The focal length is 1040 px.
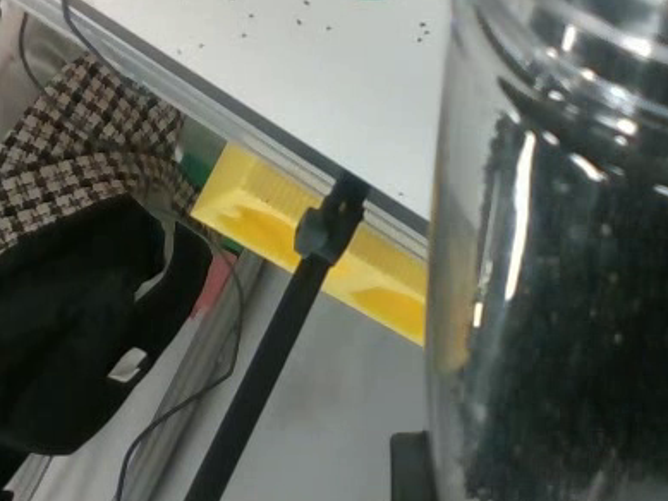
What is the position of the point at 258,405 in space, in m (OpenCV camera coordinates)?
(-0.051, 0.105, 0.701)

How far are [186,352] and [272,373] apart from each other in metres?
1.848

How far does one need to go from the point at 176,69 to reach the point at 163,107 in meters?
0.607

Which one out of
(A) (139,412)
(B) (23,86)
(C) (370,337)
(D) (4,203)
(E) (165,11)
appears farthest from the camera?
(A) (139,412)

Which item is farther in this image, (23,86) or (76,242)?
(23,86)

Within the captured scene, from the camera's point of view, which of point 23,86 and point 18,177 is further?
point 23,86

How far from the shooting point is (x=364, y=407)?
1634 mm

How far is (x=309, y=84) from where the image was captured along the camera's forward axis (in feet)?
1.941

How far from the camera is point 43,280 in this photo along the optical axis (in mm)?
1199

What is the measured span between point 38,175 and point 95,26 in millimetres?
513

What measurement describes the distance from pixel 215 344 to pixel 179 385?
5.09 inches

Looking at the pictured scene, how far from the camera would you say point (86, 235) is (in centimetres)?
122.6

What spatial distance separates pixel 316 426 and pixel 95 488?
3.576 ft

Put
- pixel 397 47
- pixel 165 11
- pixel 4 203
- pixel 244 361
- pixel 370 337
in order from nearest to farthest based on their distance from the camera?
1. pixel 397 47
2. pixel 165 11
3. pixel 4 203
4. pixel 370 337
5. pixel 244 361

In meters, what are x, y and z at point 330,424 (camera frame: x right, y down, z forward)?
(-0.006, 0.288, 1.705)

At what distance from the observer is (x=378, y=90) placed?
560 millimetres

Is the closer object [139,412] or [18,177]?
[18,177]

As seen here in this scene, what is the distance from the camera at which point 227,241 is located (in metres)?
2.526

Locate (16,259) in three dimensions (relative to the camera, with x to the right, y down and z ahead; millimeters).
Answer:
(-355, 11, 1195)

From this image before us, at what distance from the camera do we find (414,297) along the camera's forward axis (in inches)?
36.49

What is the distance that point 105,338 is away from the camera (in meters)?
1.300

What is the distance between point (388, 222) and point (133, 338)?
2.044 feet

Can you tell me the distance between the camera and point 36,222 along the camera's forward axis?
121.6 cm
